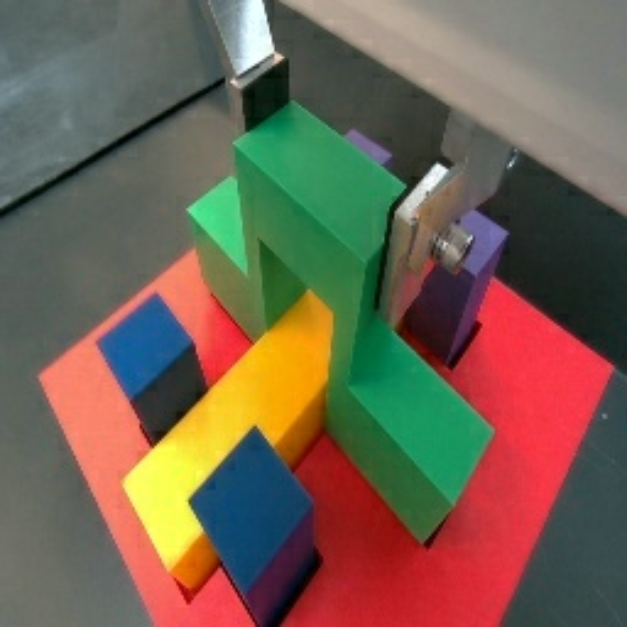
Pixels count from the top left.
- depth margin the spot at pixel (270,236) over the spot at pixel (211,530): 3 cm
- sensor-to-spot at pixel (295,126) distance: 15 cm
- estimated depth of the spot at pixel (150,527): 15 cm
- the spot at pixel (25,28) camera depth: 38 cm
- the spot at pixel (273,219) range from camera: 15 cm
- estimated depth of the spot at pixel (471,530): 17 cm
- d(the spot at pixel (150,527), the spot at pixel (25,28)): 42 cm
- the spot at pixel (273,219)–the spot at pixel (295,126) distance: 3 cm
